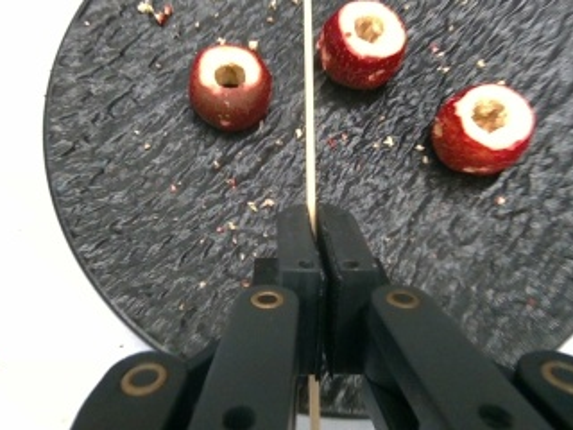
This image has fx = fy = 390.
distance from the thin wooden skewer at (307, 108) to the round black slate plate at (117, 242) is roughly 3 in
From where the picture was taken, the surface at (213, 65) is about 5 in away.
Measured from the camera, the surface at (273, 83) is 6 in away.
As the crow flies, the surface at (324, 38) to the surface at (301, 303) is 4 in.
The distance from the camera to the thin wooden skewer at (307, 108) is 6 in.
